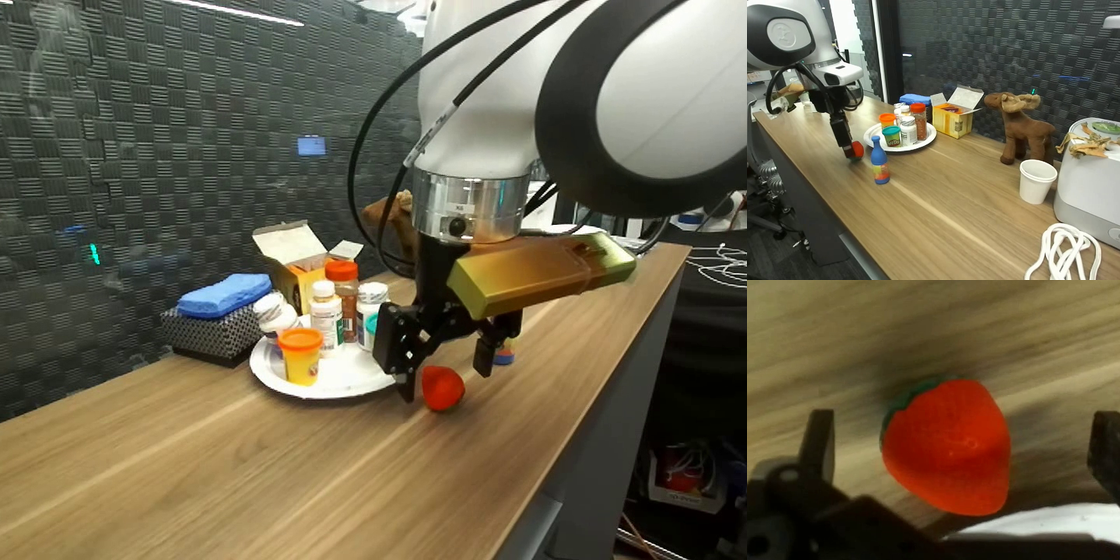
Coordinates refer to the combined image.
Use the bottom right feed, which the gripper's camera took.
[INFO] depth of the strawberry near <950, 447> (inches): 6
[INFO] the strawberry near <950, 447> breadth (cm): 4
